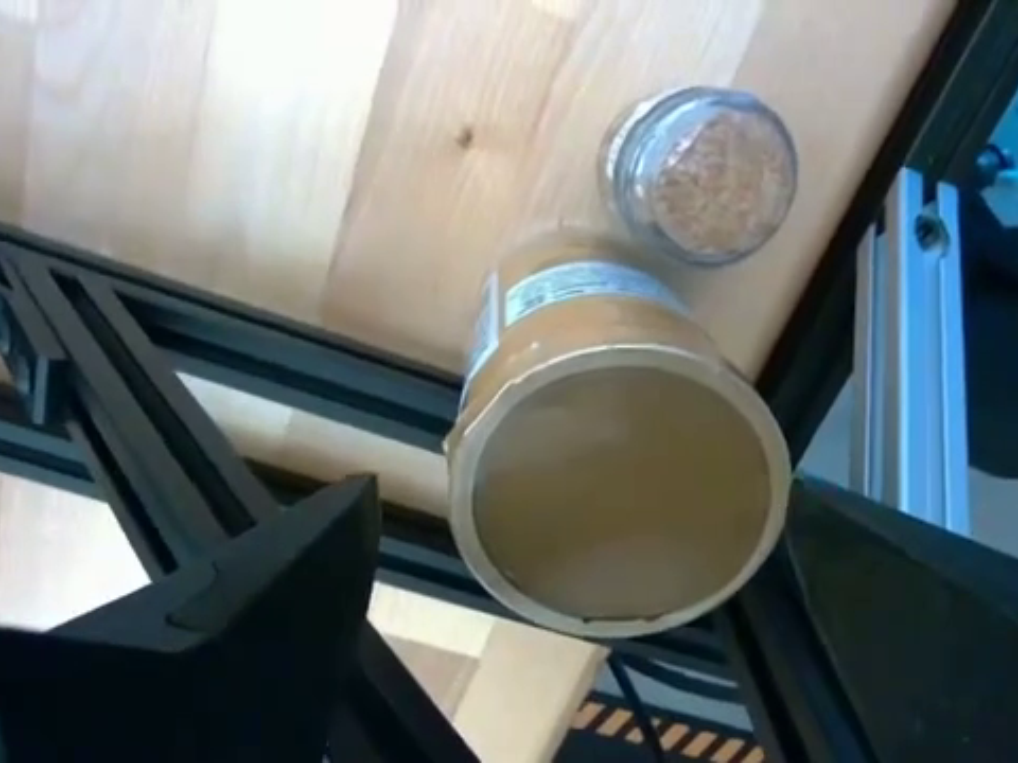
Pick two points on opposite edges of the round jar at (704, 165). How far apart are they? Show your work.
Physical size: about 3.6 cm
Opposite edges: (660, 244), (744, 94)
Size in pixels = sqrt((744 - 660)^2 + (244 - 94)^2) = 172 px
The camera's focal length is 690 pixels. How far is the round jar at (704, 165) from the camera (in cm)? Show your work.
Distance = focal length * physical size / size in pixels = 690 * 3.6 / 172 = 14.4 cm
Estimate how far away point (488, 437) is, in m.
0.12
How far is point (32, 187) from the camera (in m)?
0.21
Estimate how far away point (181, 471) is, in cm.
13.9
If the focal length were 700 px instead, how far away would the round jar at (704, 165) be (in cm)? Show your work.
Distance = focal length * physical size / size in pixels = 700 * 3.6 / 172 = 14.7 cm
